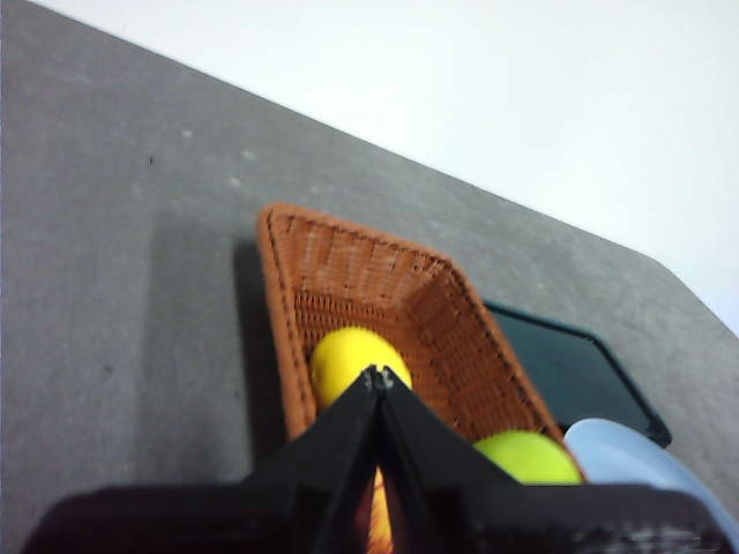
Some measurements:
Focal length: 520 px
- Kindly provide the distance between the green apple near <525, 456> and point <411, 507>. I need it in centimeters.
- approx. 22.7 cm
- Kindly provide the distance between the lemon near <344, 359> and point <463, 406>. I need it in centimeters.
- approx. 12.5 cm
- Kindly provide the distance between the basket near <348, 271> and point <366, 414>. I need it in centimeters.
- approx. 33.9 cm
